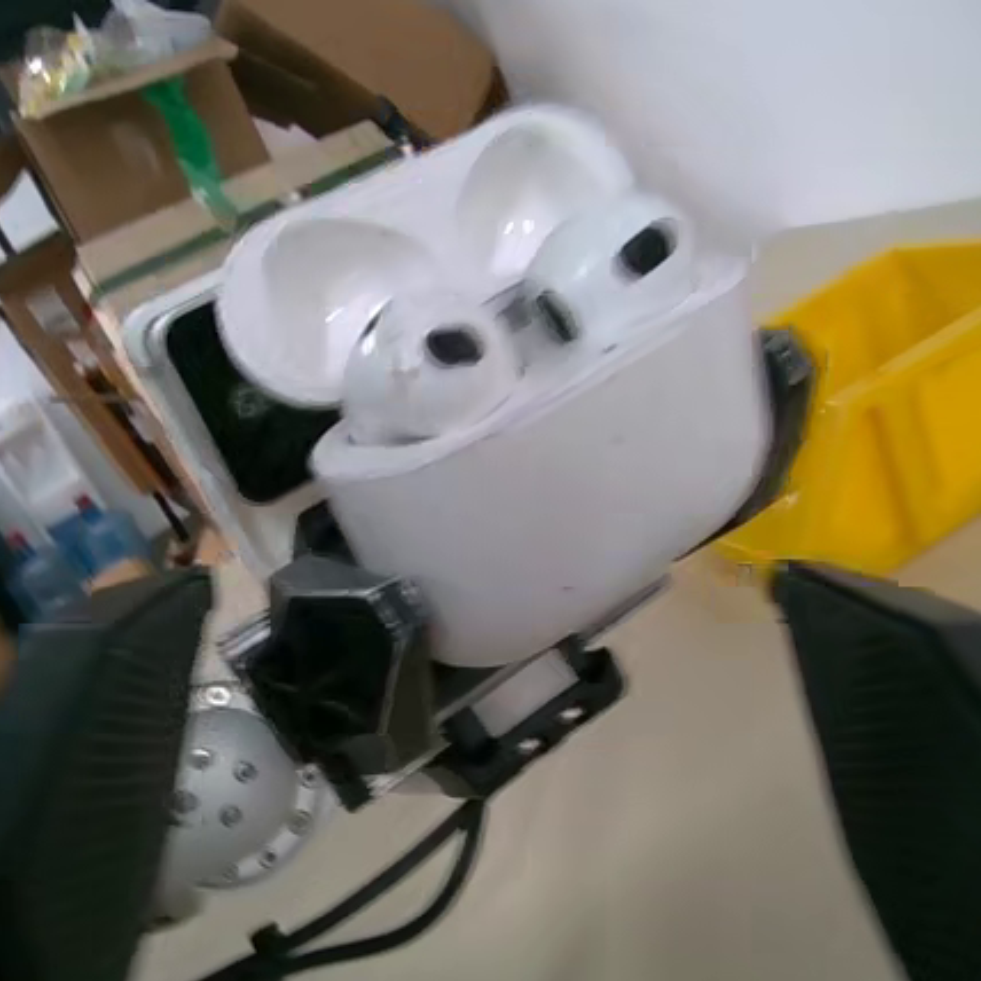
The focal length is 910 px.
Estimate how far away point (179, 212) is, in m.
1.02
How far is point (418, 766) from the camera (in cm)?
16.2
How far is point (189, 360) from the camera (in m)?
0.18
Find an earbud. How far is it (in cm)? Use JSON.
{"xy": [436, 365], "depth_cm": 10.0}
